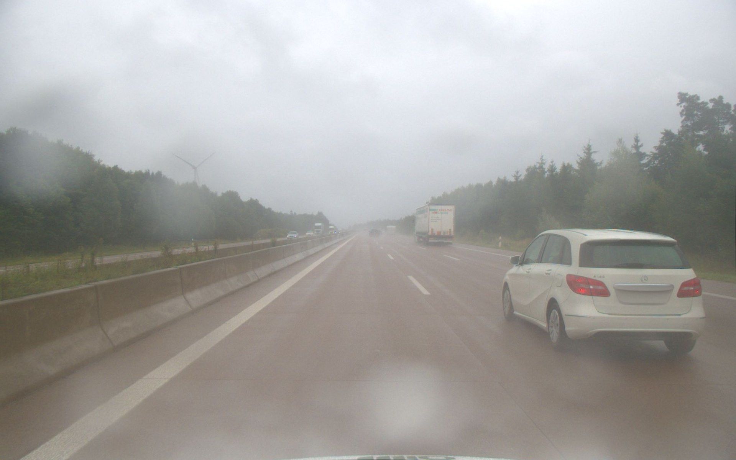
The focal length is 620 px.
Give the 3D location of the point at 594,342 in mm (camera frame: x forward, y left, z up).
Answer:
(6520, -2324, -1164)

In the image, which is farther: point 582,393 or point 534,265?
point 534,265

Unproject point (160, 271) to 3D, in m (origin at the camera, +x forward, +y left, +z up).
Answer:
(10.40, 3.59, -0.72)

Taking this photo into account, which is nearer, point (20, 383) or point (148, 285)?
point (20, 383)

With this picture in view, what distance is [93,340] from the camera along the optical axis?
7077 millimetres

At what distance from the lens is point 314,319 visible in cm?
1057

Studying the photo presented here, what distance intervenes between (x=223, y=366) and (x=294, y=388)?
1.20m

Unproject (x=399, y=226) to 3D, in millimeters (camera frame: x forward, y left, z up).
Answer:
(60210, -2494, 7)

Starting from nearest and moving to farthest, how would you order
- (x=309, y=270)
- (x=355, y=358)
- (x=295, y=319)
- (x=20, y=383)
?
1. (x=20, y=383)
2. (x=355, y=358)
3. (x=295, y=319)
4. (x=309, y=270)

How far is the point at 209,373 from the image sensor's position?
647 cm

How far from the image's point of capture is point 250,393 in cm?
584

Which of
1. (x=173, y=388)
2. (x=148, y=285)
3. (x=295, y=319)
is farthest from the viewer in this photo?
(x=295, y=319)

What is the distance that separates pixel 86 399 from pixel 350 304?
23.3ft

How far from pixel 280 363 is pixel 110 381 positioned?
1.77 m

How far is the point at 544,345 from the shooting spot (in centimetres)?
820

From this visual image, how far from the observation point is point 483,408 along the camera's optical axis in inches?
210

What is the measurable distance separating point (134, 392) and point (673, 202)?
173ft

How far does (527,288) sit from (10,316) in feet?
22.5

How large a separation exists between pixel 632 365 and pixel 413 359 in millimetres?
2431

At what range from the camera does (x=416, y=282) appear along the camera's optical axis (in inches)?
705

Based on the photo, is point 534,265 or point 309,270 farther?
point 309,270

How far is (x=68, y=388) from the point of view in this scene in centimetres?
579

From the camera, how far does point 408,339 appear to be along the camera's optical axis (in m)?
8.67
